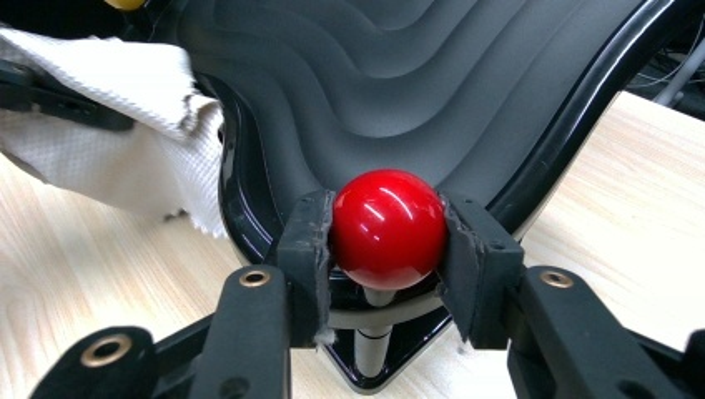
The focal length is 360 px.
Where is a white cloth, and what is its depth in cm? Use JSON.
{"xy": [145, 170], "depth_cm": 21.2}
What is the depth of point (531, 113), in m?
0.13
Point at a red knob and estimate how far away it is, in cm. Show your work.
Pixel: (388, 228)
Edge pixels: (389, 170), (389, 290)
Size in pixels = 290 - 170 = 120 px
Actual size: about 3.1 cm
Depth = focal length * actual size / size in pixels = 360 * 3.1 / 120 = 9.3 cm
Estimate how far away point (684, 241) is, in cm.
25.7
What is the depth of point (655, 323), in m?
0.22
